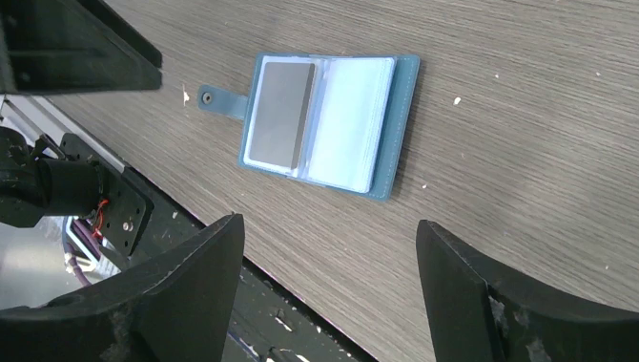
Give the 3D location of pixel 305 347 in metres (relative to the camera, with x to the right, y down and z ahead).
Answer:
(-0.011, 0.133, 0.331)

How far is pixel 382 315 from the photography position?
11.70 inches

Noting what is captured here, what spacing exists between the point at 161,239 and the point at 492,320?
0.409 m

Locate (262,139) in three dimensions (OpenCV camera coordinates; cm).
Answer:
(-4.8, -3.5, 35.5)

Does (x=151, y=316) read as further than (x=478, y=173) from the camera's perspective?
No

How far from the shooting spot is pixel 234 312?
14.70 inches

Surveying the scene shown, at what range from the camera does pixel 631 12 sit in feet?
0.741

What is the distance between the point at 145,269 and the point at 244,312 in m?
0.290

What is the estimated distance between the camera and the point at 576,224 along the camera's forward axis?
235 millimetres

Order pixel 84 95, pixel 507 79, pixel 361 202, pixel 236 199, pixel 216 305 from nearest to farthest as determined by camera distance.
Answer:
pixel 216 305 < pixel 507 79 < pixel 361 202 < pixel 236 199 < pixel 84 95

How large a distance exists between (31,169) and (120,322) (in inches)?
16.37

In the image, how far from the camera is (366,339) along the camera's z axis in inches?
11.93

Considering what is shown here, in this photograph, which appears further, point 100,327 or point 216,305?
point 216,305

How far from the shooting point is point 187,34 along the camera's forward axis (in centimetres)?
43.4

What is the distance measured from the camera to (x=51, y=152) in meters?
0.563

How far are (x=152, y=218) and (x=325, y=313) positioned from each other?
0.229 meters

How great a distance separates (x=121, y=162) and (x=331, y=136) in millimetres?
296

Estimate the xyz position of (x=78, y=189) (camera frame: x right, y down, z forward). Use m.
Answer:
(-0.260, 0.009, 0.452)

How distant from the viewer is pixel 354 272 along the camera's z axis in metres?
0.312

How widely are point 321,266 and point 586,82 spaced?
0.722ft

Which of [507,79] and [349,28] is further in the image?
[349,28]

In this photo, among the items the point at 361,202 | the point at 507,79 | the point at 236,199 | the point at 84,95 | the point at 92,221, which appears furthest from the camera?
the point at 84,95

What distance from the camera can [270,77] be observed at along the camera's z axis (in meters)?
0.356
